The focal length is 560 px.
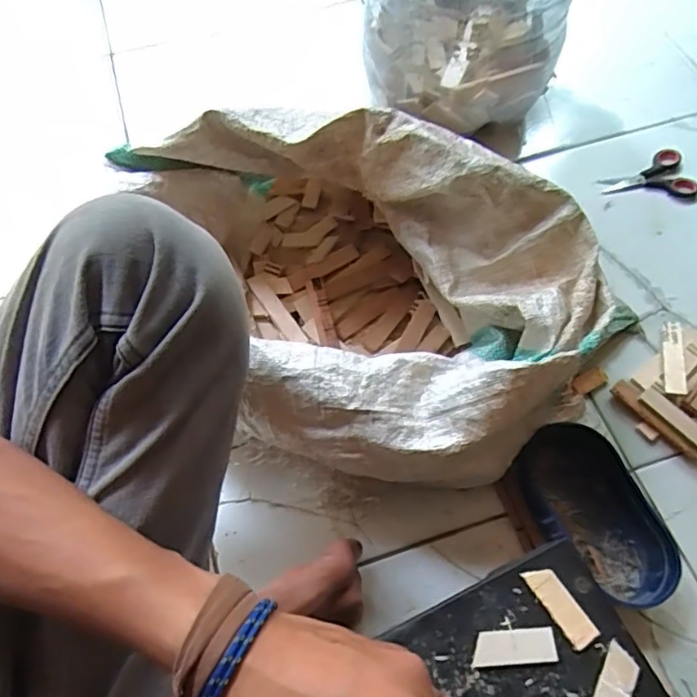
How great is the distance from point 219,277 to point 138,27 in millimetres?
1109

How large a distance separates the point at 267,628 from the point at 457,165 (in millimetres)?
383

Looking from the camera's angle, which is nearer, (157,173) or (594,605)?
(594,605)

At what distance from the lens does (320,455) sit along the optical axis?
464mm

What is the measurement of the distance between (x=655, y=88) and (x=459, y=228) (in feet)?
1.435

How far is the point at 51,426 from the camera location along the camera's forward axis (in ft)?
0.998

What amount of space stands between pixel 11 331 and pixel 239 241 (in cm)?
33.0

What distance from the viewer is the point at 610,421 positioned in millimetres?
566

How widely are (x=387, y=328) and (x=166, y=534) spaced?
335 mm

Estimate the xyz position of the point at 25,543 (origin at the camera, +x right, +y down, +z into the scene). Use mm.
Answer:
(-154, 93, 263)

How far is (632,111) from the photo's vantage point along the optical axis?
73.0 cm

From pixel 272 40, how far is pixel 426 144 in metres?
0.975

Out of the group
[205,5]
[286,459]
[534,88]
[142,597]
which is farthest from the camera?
[205,5]

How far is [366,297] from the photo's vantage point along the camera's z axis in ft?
2.053

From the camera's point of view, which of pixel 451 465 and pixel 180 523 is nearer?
pixel 180 523

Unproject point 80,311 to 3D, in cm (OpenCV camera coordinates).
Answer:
(-14.4, -2.0, 29.6)

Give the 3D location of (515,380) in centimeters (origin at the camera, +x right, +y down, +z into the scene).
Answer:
(12.4, 2.4, 42.0)

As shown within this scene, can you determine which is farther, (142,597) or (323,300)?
(323,300)

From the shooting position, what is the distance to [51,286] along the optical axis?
0.303 metres

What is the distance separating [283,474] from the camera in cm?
52.1

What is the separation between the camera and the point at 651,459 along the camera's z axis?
54.8 centimetres

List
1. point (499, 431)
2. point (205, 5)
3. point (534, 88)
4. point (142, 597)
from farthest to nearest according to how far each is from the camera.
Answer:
point (205, 5) > point (534, 88) > point (499, 431) > point (142, 597)

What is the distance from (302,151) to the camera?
52.1 centimetres
